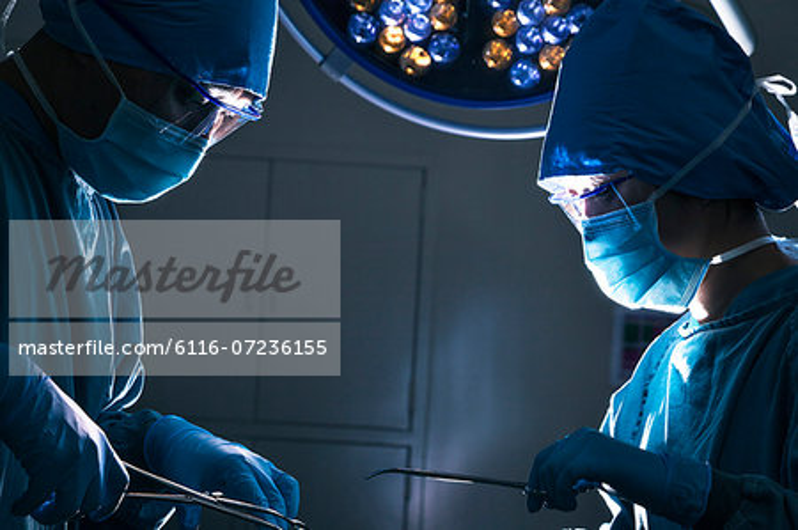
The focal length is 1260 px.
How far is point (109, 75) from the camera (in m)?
1.025
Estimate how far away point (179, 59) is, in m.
1.034
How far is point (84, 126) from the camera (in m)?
1.040
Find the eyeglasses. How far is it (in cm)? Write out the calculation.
Pixel: (589, 201)
Edge pixels: (548, 201), (630, 178)
Span in pixels = √((630 − 548)² + (201 − 178)²) = 85 px
Physical span ≈ 7.5 cm
Depth = focal length × physical span ÷ span in pixels = 1260 × 7.5 ÷ 85 = 111.2 cm
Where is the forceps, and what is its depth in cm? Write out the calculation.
Pixel: (481, 481)
Edge pixels: (366, 477), (609, 491)
Span in pixels = √((609 − 366)² + (491 − 477)²) = 243 px
Physical span ≈ 19.0 cm
Depth = focal length × physical span ÷ span in pixels = 1260 × 19.0 ÷ 243 = 98.5 cm
